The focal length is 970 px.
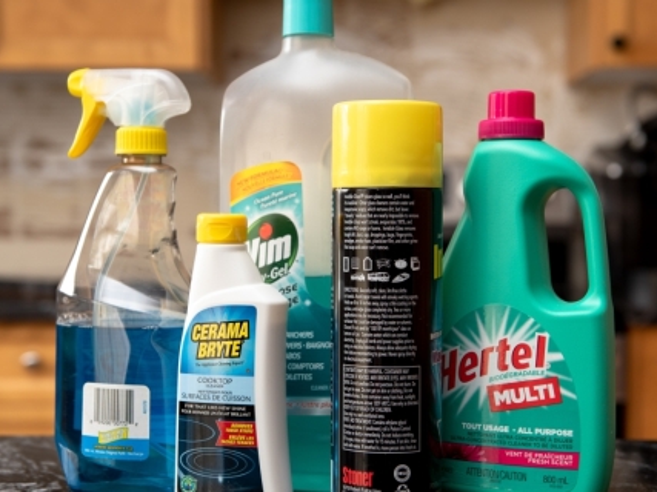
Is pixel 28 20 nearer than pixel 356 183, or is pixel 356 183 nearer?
pixel 356 183

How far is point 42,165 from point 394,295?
6.95ft

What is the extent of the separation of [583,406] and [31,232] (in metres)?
2.14

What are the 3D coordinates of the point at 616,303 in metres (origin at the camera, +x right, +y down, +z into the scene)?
(0.62, 0.12, 2.07)

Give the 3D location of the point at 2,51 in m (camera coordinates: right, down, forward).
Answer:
(-0.73, -0.43, 2.17)

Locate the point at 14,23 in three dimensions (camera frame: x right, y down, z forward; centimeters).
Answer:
(-70, -49, 216)

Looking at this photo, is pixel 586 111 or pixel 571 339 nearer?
pixel 571 339

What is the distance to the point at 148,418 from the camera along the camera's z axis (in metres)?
0.60

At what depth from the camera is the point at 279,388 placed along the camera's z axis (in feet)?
1.85

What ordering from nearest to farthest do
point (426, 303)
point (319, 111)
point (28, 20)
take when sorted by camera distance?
1. point (426, 303)
2. point (319, 111)
3. point (28, 20)

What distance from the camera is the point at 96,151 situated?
2455mm

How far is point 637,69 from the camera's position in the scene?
2250 millimetres

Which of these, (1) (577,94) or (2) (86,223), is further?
(1) (577,94)

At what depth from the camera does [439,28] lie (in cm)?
249

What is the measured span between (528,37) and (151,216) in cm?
203

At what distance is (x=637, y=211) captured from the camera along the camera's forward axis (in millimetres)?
2143

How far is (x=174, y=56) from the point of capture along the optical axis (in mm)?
2159

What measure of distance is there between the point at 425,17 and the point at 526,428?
2.04m

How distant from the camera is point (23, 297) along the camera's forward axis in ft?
7.11

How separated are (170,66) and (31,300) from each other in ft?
1.96

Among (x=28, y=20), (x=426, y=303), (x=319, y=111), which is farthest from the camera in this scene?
(x=28, y=20)

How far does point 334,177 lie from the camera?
0.57m

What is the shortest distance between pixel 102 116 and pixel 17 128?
6.45 feet
